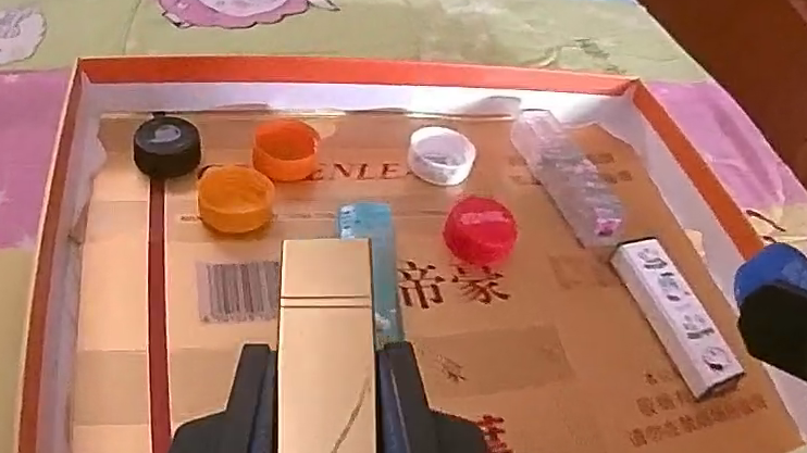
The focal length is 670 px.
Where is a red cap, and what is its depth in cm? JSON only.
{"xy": [479, 228], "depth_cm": 26.4}
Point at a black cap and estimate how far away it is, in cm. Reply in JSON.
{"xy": [164, 145], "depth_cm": 27.8}
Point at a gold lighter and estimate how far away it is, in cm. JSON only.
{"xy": [327, 419], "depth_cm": 10.9}
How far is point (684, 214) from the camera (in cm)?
30.8
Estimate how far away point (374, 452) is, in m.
0.106
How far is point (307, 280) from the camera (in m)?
0.126
